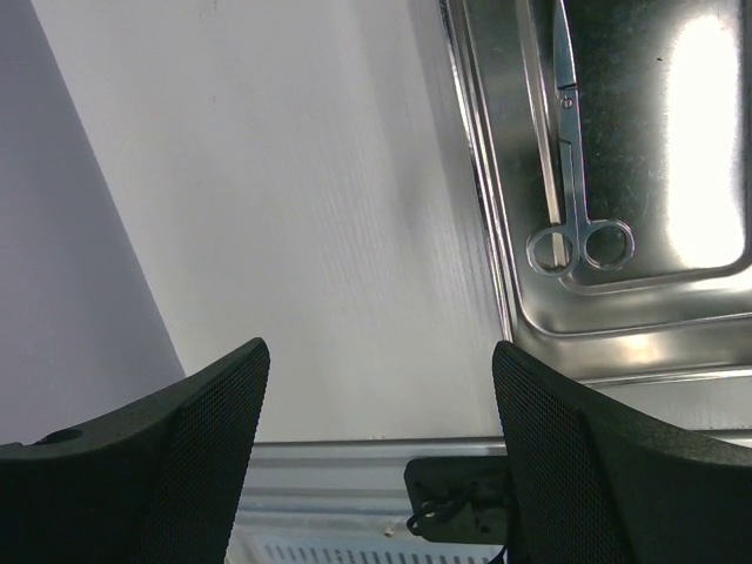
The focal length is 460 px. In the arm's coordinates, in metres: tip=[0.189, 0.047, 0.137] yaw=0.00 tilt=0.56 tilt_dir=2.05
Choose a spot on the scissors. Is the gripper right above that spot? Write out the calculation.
Scissors: at (578, 228)
Where the gripper would land: (443, 244)
Gap right in the image ≈ 0.070 m
Gap up in the image ≈ 0.015 m
Image right, in the arm's axes = (cos(yaw), sin(yaw)) = (cos(0.00), sin(0.00)) = (1.000, 0.000)
Image up, in the arm's axes = (-sin(yaw), cos(yaw)) = (0.000, 1.000)
Move = gap right × image right + gap up × image up = 0.070 × (1.000, 0.000) + 0.015 × (0.000, 1.000) = (0.070, 0.015) m
Goal = tip + move = (0.189, 0.047) + (0.070, 0.015) = (0.259, 0.062) m
Distance to move = √(0.070² + 0.015²) = 0.072 m
Lined up (within 0.02 m)? 0.072 ≥ 0.02, so no
